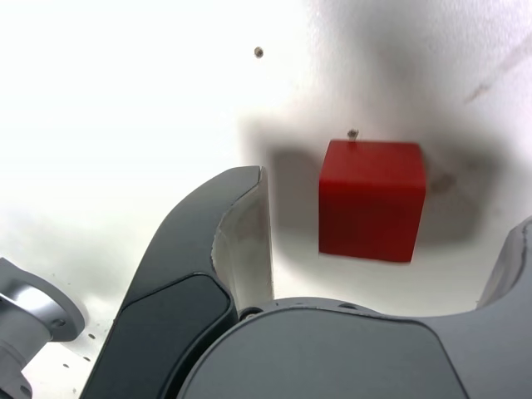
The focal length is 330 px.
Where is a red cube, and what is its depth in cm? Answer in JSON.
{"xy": [371, 180], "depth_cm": 12.7}
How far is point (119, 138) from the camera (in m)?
0.199
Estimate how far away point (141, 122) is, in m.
0.188
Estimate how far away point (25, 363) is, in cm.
31.7
